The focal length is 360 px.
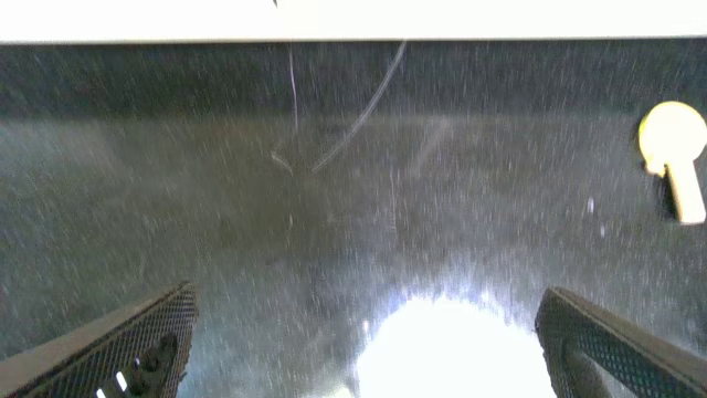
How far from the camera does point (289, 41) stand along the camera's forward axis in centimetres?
33.9

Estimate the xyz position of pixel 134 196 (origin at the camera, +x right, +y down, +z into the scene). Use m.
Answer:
(-0.185, -0.003, 0.312)

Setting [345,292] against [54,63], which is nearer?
[345,292]

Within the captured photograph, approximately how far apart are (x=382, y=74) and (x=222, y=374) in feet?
0.959

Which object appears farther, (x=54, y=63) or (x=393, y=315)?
(x=54, y=63)

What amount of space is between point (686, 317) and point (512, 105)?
22.6 centimetres

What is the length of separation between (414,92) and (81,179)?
1.018ft

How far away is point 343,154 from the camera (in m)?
0.321

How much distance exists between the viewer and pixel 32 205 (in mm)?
311

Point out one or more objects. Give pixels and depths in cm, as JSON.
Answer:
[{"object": "rattle", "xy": [676, 155], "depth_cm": 31.4}]

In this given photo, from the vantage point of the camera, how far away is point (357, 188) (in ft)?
1.033

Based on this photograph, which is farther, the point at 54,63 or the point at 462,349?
the point at 54,63

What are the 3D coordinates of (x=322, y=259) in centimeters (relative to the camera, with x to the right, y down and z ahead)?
(-2.0, 5.0, 30.3)

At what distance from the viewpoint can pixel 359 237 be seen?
12.08 inches

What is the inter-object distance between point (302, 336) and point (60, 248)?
0.725ft

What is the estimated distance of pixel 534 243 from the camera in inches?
12.02

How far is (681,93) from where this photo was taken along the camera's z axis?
1.091ft

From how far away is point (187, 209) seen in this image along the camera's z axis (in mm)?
310
